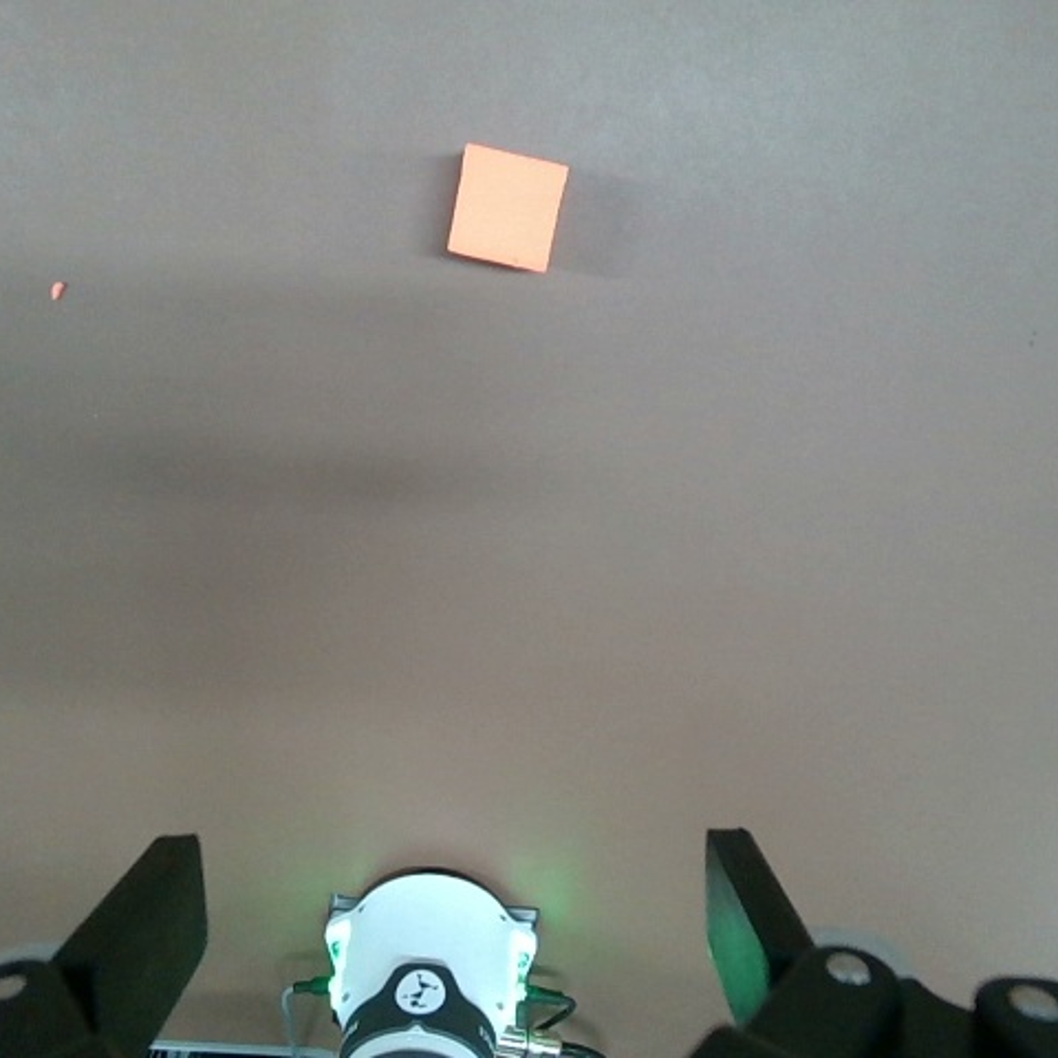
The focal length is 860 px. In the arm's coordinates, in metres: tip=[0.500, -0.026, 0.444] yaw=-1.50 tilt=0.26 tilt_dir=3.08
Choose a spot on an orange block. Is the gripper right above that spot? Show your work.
Orange block: pixel (510, 192)
Going straight down, the gripper lands at: (511, 376)
Offset right in the picture ≈ 0.000 m
Offset up in the picture ≈ 0.117 m
Picture right, in the arm's axes = (cos(yaw), sin(yaw)) = (cos(-1.50), sin(-1.50)) = (0.071, -0.997)
Picture up, in the arm's axes = (-sin(yaw), cos(yaw)) = (0.997, 0.071)
Move = offset right × picture right + offset up × picture up = 0.000 × (0.071, -0.997) + 0.117 × (0.997, 0.071) = (0.117, 0.008) m
New position = tip + move = (0.500, -0.026) + (0.117, 0.008) = (0.617, -0.018) m
Distance to move = √(0.117² + 0.008²) = 0.117 m
Lined up (within 0.02 m)? 0.117 ≥ 0.02, so no
